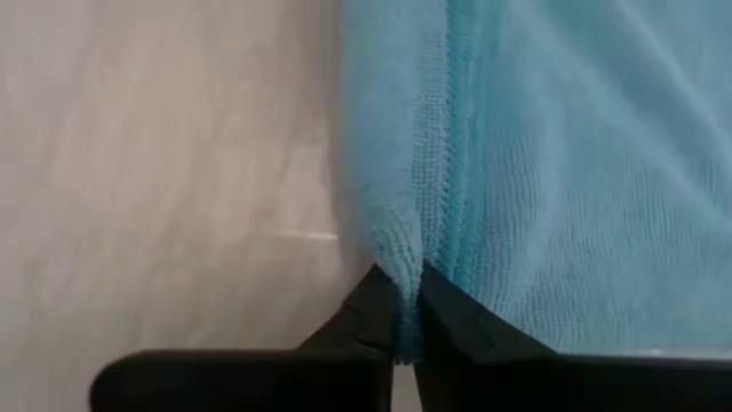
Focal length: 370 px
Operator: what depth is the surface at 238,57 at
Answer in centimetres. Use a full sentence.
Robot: From the lens, the surface at 238,57 is about 10.7 cm away.
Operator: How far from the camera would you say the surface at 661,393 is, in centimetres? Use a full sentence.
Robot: The range from the camera to the surface at 661,393 is 3.6 cm.
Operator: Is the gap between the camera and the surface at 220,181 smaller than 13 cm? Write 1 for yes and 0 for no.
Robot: 1
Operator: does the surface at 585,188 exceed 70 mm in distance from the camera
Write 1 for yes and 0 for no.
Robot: 1
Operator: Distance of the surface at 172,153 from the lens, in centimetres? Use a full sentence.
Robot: The surface at 172,153 is at a depth of 9.9 cm.
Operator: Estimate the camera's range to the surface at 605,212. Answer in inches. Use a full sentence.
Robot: In this image, the depth of the surface at 605,212 is roughly 5.3 in.
